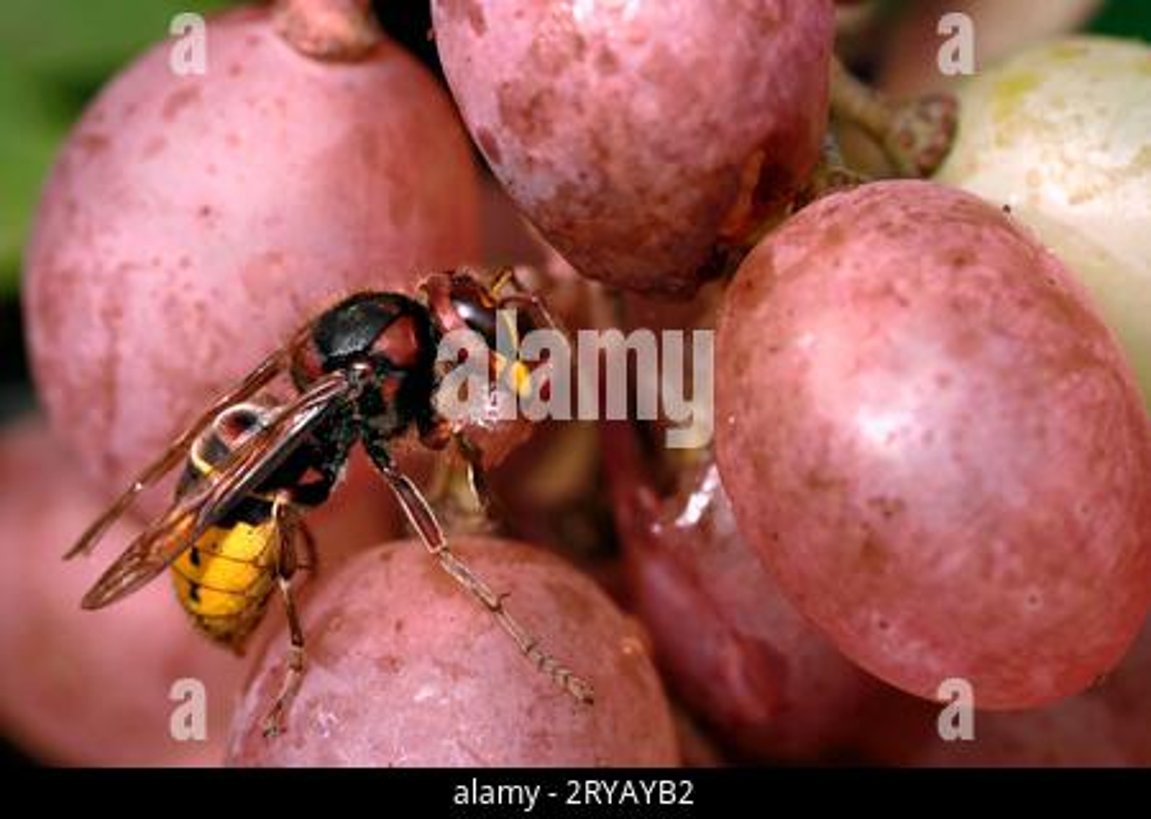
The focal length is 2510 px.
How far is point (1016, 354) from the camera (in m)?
0.112
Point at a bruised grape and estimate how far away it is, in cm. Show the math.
Location: (459, 671)
Edges: (254, 676), (653, 671)
Span in pixels = sqrt((653 - 254)^2 + (676 - 671)^2) = 399 px
Real span ≈ 2.0 cm
Depth = focal length * real span / span in pixels = 2510 * 2.0 / 399 = 12.6 cm
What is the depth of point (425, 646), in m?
0.127
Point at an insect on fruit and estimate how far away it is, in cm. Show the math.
Location: (308, 461)
Edges: (83, 605), (517, 287)
Span in pixels = sqrt((517 - 83)^2 + (605 - 287)^2) = 538 px
Real span ≈ 2.9 cm
Depth = focal length * real span / span in pixels = 2510 * 2.9 / 538 = 13.5 cm
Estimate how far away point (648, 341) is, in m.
0.132
